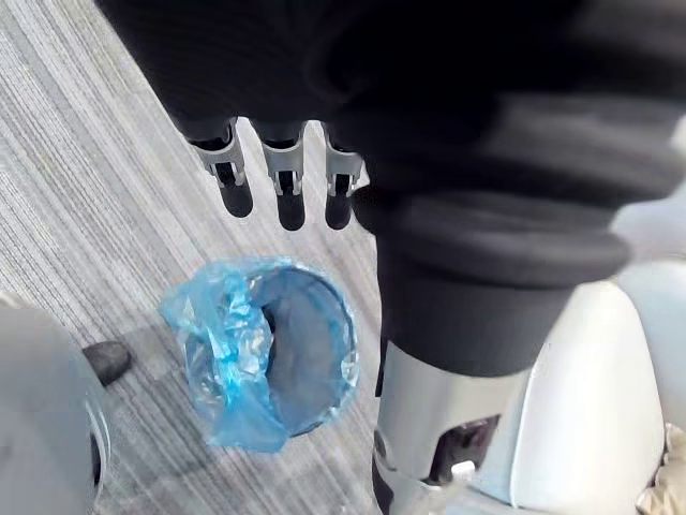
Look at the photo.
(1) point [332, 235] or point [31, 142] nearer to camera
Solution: point [31, 142]
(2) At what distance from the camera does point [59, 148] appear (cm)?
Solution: 53.3 cm
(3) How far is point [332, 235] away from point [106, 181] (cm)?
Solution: 46.2 cm
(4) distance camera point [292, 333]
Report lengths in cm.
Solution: 59.8 cm
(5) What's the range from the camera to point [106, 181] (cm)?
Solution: 56.2 cm
